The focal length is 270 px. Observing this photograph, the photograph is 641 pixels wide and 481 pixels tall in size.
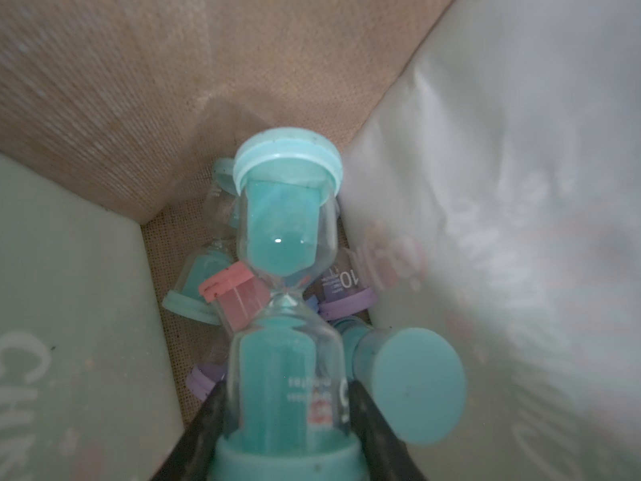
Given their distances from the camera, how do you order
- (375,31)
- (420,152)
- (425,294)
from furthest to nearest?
(425,294)
(420,152)
(375,31)

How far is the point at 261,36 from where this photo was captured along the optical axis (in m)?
0.10

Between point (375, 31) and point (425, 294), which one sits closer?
point (375, 31)

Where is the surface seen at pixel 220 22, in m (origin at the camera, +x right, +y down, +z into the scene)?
(-0.033, -0.067, 0.086)

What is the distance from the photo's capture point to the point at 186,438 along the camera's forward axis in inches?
2.56

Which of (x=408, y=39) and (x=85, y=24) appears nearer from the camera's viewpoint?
(x=85, y=24)

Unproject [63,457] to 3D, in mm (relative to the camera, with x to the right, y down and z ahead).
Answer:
(-96, 76, 90)

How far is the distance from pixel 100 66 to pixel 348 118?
112 millimetres

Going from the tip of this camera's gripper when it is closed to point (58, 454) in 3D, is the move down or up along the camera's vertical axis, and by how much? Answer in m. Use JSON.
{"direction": "down", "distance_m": 0.023}

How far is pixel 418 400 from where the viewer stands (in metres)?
0.12

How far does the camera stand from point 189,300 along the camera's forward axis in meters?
0.16

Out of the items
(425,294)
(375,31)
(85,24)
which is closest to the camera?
(85,24)

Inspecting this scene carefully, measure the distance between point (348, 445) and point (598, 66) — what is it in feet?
0.36

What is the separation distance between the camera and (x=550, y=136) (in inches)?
3.45

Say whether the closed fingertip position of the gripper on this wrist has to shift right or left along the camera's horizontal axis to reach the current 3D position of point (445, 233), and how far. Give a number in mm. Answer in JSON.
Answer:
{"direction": "right", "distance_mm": 69}

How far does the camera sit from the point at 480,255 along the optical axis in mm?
124

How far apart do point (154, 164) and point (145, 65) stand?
62 mm

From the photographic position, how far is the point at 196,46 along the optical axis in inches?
3.59

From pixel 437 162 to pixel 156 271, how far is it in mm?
186

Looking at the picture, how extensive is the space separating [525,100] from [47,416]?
0.624ft

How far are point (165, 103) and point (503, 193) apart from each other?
0.454ft

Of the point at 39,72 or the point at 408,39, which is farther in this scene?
the point at 408,39

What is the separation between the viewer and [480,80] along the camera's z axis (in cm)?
9.7

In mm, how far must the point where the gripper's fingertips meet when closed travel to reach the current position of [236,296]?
60

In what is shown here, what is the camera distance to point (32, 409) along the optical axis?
0.08 meters

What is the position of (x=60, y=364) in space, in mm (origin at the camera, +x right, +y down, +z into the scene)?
(-104, 46, 97)

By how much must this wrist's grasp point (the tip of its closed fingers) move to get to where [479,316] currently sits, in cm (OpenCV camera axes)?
(8.1, -1.8, 3.5)
